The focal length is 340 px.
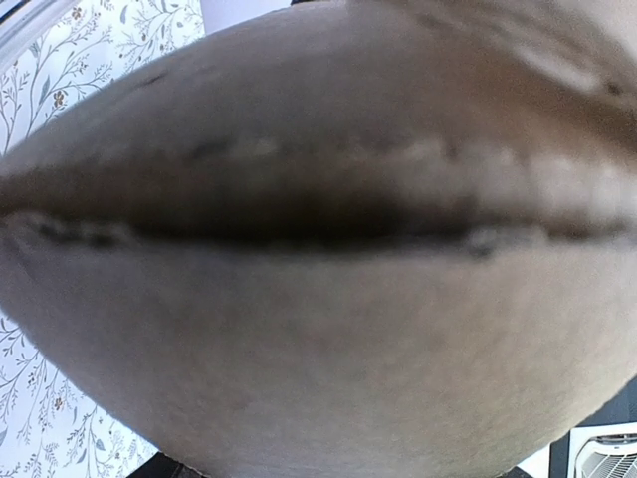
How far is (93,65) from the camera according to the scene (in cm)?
28.3

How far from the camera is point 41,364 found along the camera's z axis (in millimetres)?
248

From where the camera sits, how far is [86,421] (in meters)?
0.314

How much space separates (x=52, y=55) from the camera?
0.218m

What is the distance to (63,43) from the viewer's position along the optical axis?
8.90 inches

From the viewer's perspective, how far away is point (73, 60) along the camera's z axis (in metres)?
0.249

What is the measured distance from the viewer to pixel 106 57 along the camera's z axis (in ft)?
0.988

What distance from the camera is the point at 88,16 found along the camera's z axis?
247 mm

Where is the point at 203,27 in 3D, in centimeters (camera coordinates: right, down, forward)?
(-22.7, -40.8, 54.8)

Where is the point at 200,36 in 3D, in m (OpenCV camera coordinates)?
(-0.230, -0.386, 0.548)

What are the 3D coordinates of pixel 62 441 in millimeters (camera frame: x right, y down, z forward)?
(-295, 234, 261)

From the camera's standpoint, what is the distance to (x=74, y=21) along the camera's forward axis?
22.9 centimetres
